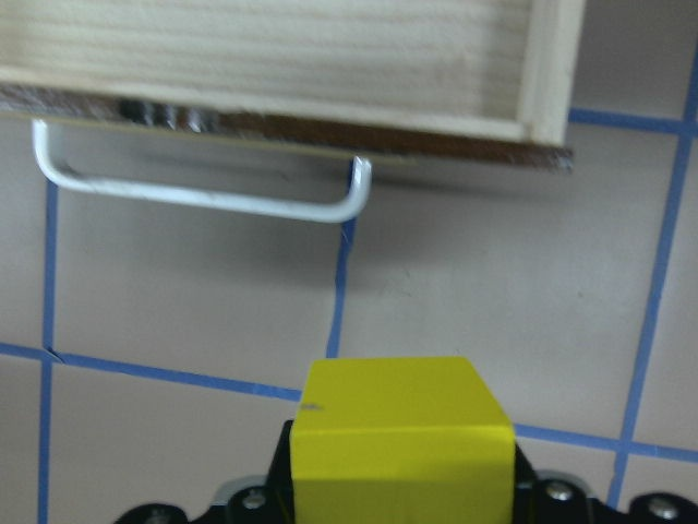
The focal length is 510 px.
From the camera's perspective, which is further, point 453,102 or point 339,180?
point 339,180

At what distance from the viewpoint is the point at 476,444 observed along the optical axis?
114 mm

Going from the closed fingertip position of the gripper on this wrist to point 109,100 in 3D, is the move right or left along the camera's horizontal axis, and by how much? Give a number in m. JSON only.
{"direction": "left", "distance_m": 0.112}

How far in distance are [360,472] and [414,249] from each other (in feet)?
0.950

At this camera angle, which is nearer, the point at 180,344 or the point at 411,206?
the point at 411,206

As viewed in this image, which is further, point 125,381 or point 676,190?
point 125,381

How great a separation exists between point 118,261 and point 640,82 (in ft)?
1.390

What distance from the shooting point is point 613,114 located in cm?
36.8

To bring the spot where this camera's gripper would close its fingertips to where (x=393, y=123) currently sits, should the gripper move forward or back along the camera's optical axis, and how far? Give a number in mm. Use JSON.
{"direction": "forward", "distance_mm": 42}

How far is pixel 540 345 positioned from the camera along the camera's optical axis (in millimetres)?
395

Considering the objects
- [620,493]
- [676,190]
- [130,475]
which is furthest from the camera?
[130,475]

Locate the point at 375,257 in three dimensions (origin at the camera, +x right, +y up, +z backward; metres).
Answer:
(0.019, 0.005, -0.397)

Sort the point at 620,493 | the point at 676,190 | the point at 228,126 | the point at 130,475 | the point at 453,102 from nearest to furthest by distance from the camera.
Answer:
the point at 228,126 → the point at 453,102 → the point at 676,190 → the point at 620,493 → the point at 130,475

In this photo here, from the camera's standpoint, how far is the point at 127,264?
41.5cm

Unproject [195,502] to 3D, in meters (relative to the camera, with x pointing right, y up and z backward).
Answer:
(-0.135, -0.207, -0.437)

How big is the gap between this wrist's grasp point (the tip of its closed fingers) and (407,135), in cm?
11.4

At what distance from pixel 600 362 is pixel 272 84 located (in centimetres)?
31.7

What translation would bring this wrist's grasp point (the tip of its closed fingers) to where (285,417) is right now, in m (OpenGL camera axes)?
(-0.068, -0.070, -0.260)

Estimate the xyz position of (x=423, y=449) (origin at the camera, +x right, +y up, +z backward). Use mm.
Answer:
(16, -42, -113)

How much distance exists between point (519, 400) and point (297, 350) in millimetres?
182

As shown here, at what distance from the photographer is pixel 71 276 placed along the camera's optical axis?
421 millimetres

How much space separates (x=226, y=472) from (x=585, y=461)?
29.5 cm

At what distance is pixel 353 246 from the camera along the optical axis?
1.303 ft

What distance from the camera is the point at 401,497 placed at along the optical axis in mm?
115

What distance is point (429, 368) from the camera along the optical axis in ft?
0.484

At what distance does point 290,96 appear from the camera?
0.876 feet

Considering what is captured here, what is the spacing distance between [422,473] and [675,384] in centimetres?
36.4
